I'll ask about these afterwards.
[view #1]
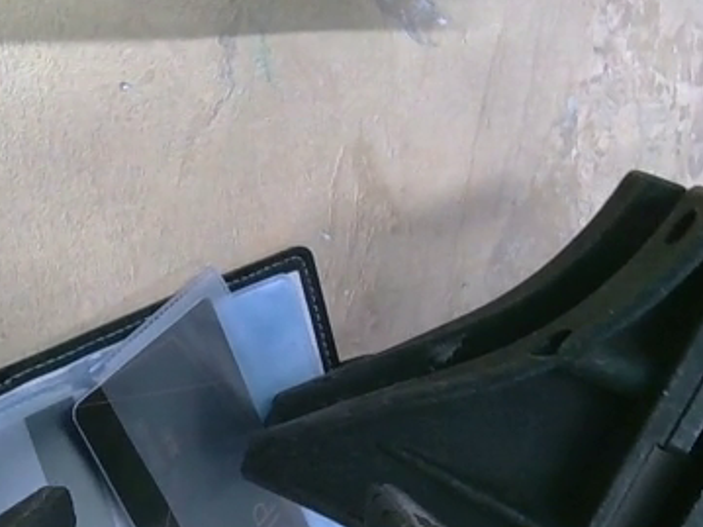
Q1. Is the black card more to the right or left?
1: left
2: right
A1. 1

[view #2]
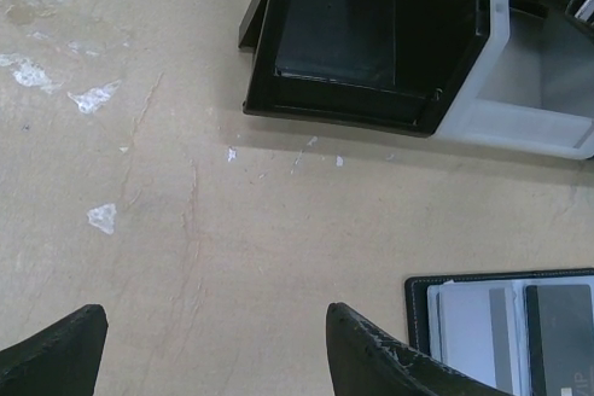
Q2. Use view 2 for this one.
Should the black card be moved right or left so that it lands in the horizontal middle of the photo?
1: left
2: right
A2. 1

